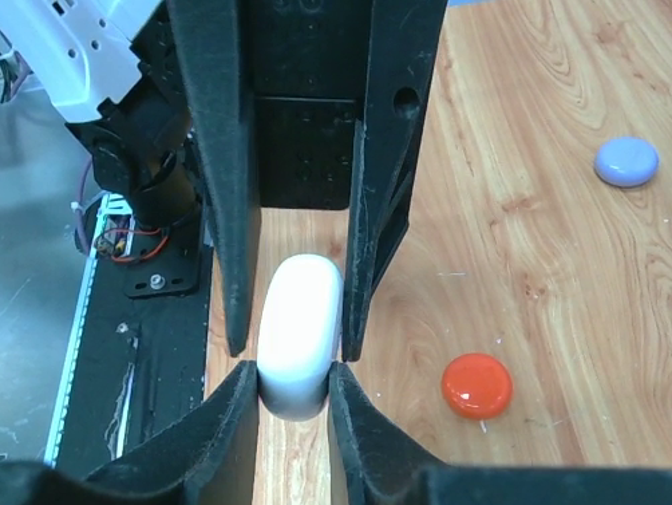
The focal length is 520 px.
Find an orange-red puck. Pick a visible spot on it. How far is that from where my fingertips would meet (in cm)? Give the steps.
Where the fingertips would meet: pixel (294, 376), depth: about 14.9 cm
Orange-red puck: pixel (474, 383), depth: about 37.0 cm
Forward = object depth - fingertip depth = 37.0 - 14.9 = 22.1 cm
Right of the fingertips: about 11.8 cm
Down from the fingertips: about 3.5 cm
Distance = sqrt(forward^2 + right^2 + down^2) = sqrt(22.1^2 + 11.8^2 + 3.5^2) = 25.3 cm
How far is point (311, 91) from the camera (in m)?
0.176
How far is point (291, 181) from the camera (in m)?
0.205
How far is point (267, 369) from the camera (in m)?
0.134
